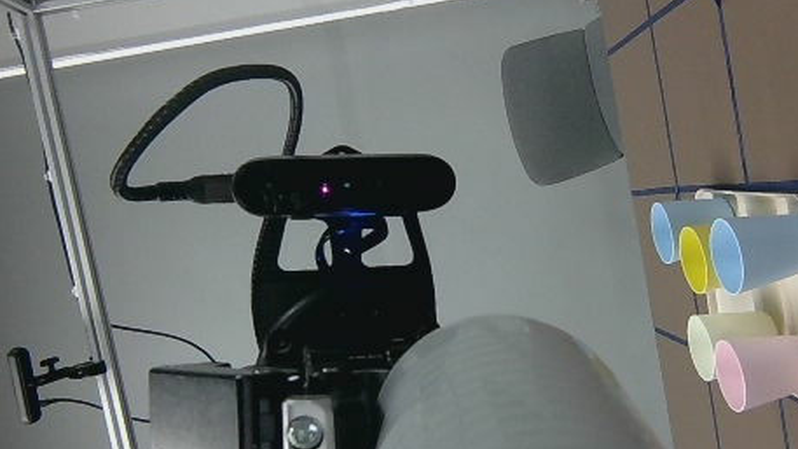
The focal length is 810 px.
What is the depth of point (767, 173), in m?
0.86
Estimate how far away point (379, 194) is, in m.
0.32
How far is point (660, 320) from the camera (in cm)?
134.6
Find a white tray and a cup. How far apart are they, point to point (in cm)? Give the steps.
White tray: pixel (797, 299), depth: about 84.5 cm
Cup: pixel (762, 369), depth: about 81.5 cm
Offset in the image plane: about 8.3 cm
Depth offset = 84.5 - 81.5 = 3.0 cm
Total distance = sqrt(offset in the image plane^2 + depth offset^2) = sqrt(8.3^2 + 3.0^2) = 8.8 cm
